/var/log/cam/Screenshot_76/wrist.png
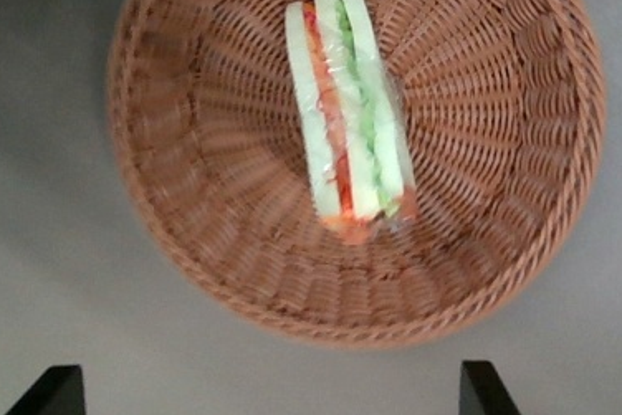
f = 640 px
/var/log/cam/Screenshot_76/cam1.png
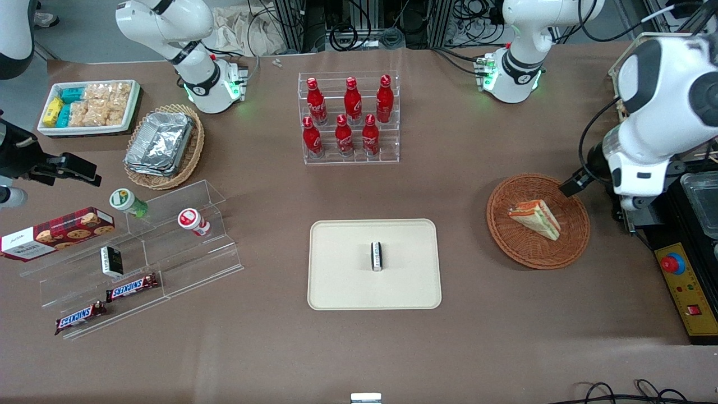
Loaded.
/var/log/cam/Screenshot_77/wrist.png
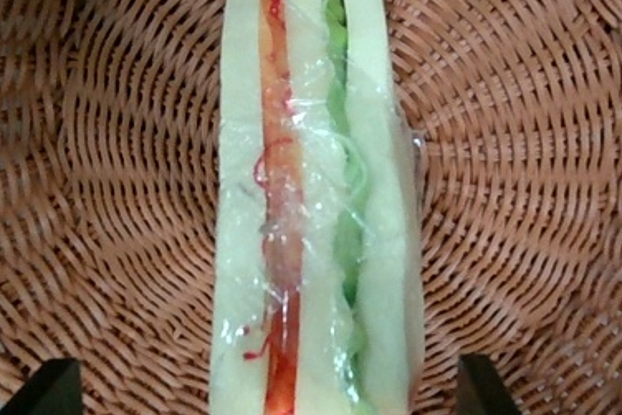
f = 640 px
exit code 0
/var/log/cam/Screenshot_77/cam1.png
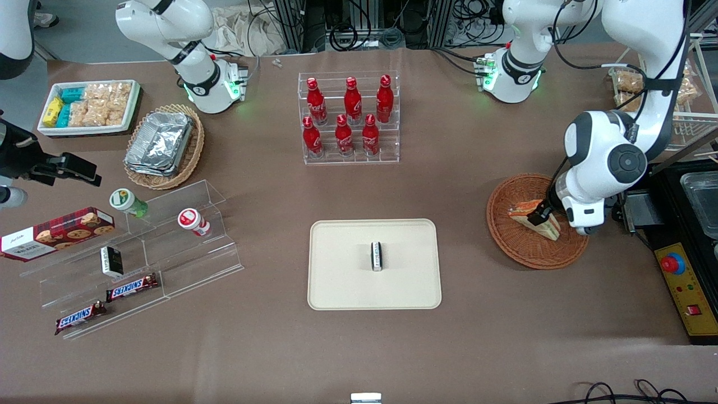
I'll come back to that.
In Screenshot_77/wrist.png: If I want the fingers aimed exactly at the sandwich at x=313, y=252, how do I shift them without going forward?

right by 0.002 meters, then up by 0.032 meters

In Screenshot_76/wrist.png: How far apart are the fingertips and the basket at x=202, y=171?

0.291 meters

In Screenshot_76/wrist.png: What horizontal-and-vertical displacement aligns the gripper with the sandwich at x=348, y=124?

right by 0.009 meters, then up by 0.042 meters

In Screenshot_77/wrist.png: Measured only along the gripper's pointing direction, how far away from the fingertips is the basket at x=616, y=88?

0.077 meters

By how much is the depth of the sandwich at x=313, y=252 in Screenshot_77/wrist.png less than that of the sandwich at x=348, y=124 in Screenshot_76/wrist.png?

0.175 meters

